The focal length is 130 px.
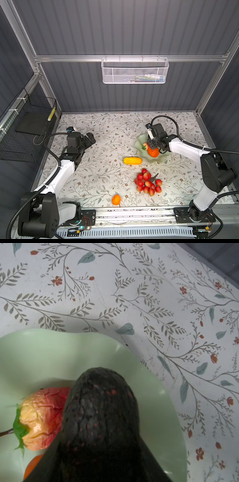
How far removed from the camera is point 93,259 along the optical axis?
0.659 ft

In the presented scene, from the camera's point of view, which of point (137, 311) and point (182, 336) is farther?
point (182, 336)

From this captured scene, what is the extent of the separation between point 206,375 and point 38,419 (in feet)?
0.861

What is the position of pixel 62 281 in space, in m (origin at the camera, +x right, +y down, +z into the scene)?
(-0.082, -0.108, 0.177)

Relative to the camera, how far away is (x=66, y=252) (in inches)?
7.29

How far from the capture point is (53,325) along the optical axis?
16.5cm

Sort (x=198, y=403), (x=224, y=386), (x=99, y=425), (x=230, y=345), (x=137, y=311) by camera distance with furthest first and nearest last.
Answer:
1. (x=230, y=345)
2. (x=224, y=386)
3. (x=198, y=403)
4. (x=137, y=311)
5. (x=99, y=425)

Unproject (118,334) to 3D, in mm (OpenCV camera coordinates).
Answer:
(-3, -39, 201)

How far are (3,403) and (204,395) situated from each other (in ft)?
0.930

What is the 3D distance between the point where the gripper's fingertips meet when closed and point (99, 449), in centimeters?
3.3

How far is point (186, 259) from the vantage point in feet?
0.917

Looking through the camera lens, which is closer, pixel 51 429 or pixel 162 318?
pixel 51 429

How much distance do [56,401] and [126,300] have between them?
172 millimetres

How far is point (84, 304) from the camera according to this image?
18.6 centimetres

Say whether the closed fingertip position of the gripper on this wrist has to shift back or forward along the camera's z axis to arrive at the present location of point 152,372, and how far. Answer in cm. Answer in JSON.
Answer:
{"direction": "forward", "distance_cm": 12.2}

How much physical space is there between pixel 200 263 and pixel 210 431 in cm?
29.2

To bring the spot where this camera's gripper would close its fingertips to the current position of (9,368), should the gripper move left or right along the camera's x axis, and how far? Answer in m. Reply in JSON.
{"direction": "left", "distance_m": 0.076}

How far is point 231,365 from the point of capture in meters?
0.284

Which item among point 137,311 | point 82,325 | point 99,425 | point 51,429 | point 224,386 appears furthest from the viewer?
point 224,386

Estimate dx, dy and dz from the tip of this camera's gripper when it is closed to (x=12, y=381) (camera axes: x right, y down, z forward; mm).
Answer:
(-80, -32, 14)

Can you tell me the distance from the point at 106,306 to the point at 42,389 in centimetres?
14.1

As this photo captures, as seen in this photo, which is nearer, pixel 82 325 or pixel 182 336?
pixel 82 325

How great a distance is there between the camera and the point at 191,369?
246mm

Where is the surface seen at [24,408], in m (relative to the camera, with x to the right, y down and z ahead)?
(-0.084, 0.038, 0.108)

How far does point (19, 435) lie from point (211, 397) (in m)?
0.281

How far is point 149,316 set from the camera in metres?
0.228

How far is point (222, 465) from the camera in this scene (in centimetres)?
24.2
